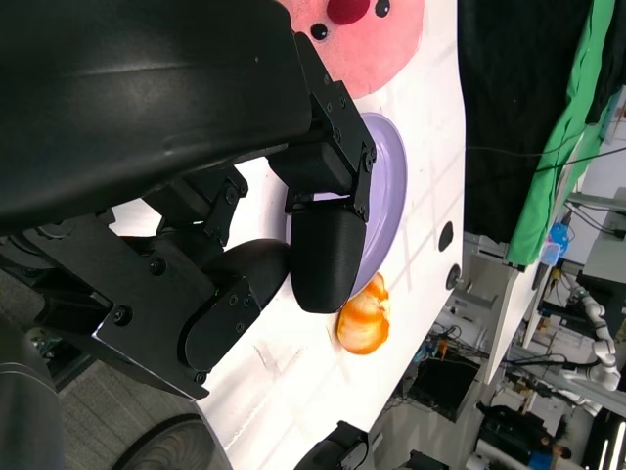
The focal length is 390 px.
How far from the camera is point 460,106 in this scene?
1.926 ft

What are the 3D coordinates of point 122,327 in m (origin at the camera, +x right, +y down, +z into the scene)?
(-0.039, 0.019, 0.078)

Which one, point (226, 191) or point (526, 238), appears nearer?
point (226, 191)

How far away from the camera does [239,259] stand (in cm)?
11.9

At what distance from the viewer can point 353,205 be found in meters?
0.133

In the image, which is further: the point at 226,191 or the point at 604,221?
the point at 604,221

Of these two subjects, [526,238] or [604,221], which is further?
[604,221]

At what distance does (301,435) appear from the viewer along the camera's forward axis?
1.634ft

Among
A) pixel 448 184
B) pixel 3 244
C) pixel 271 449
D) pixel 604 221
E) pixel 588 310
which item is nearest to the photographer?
pixel 3 244

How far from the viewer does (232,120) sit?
0.075m

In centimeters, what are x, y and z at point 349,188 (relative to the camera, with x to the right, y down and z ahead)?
(1.1, -1.6, 13.5)

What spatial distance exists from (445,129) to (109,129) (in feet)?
1.880

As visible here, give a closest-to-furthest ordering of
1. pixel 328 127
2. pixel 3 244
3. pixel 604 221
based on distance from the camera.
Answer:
pixel 3 244
pixel 328 127
pixel 604 221

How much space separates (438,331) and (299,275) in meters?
2.719

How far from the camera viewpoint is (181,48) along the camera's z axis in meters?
0.066

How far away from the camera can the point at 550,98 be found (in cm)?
77.9

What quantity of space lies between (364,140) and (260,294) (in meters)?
0.068

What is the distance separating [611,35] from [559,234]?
66.2 cm

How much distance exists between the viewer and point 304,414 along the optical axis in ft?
1.604

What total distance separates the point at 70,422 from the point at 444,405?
7.684 feet

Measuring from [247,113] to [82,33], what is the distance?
31mm

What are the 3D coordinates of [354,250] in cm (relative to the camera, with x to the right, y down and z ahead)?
(1.3, 0.5, 13.5)

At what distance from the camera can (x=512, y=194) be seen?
940 millimetres
